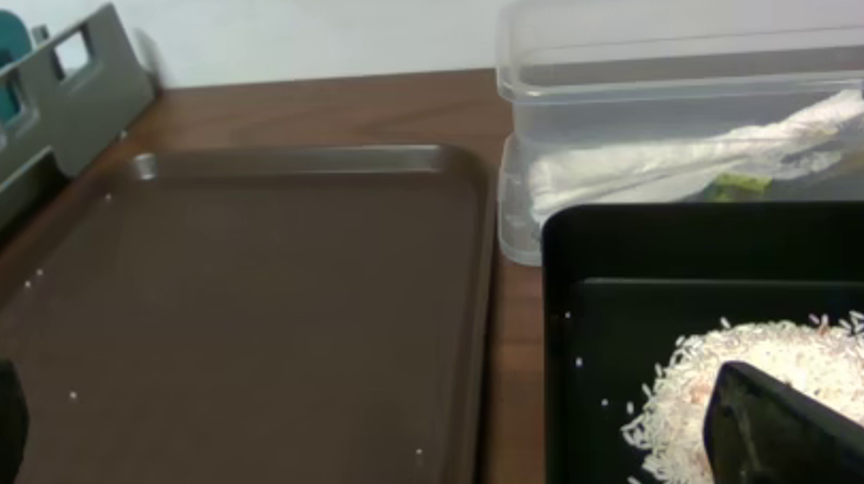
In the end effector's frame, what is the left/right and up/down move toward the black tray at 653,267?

right 14.7 centimetres and down 11.7 centimetres

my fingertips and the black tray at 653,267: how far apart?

29.3 centimetres

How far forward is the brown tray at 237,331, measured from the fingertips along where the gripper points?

22.4 centimetres

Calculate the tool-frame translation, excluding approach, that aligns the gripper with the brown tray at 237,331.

left 6.4 centimetres and down 15.7 centimetres

